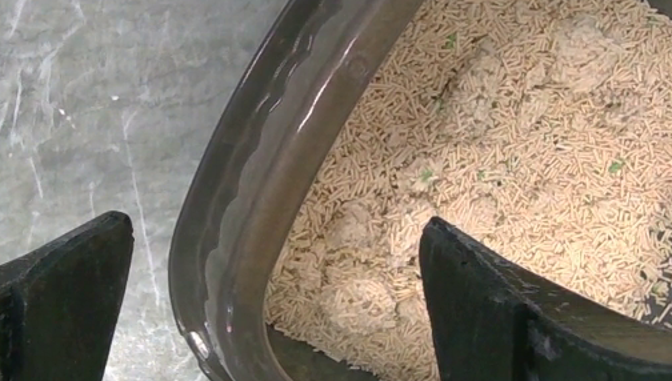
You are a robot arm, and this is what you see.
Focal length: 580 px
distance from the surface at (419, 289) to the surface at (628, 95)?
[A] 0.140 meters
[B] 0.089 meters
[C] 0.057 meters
A
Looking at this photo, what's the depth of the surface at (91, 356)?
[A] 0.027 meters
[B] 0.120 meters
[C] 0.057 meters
B
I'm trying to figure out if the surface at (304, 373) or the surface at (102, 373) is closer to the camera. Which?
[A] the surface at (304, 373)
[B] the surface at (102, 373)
B
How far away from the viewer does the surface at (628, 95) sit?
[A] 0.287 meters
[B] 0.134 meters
A
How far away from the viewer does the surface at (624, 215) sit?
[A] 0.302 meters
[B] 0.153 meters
A
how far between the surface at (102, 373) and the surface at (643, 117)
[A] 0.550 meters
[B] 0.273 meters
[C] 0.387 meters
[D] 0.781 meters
B
